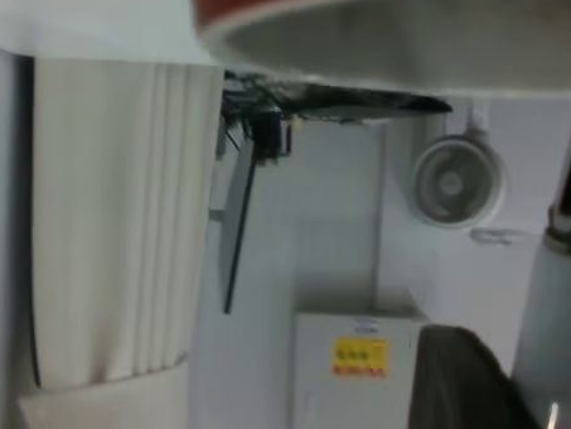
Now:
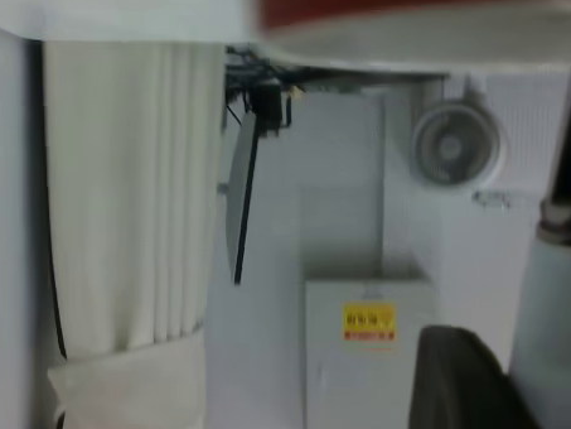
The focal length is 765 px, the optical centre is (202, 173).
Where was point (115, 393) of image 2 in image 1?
[89, 427]
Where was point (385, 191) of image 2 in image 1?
[382, 224]
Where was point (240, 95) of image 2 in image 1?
[239, 121]
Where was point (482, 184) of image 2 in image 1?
[481, 222]
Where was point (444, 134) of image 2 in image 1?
[445, 170]
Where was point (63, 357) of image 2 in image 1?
[37, 386]
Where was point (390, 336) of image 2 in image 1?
[380, 371]
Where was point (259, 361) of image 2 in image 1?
[247, 392]
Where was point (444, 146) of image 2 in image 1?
[444, 183]
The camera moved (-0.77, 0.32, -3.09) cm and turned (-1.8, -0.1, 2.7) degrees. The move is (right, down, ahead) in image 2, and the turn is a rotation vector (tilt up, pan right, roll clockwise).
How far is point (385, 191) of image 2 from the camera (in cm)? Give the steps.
Same point in image 1: (382, 224)
Lens distortion: small
Corrected for the turn = (382, 224) rotated by (1.8, 0.1, -2.7) degrees = (385, 191)
Disparity in x = 385 − 385 = 0 px, too small to triangulate
Depth by eye ≈ 301.5 cm
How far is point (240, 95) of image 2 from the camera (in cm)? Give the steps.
Same point in image 1: (239, 121)
Lens distortion: small
Corrected for the turn = (239, 121) rotated by (1.8, 0.1, -2.7) degrees = (237, 95)
Disparity in x = 237 − 240 = -3 px, too small to triangulate
Depth by eye ≈ 221.0 cm
